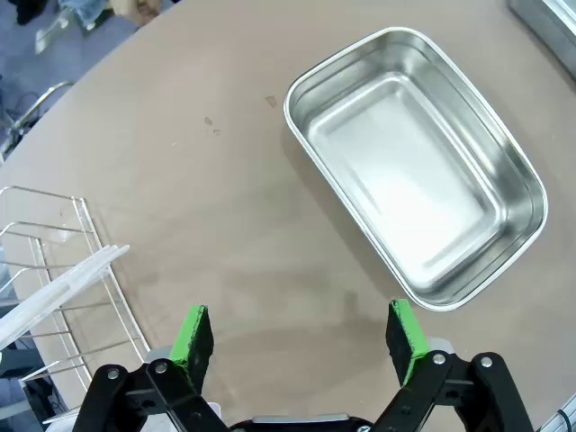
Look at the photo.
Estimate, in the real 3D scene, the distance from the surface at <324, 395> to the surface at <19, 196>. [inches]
16.2 inches.
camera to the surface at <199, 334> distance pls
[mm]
119 millimetres.
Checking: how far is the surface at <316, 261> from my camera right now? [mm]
249 millimetres.
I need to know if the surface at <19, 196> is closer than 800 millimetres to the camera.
Yes.
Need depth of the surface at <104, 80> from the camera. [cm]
30.7 centimetres.
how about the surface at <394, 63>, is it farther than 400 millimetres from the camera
No.
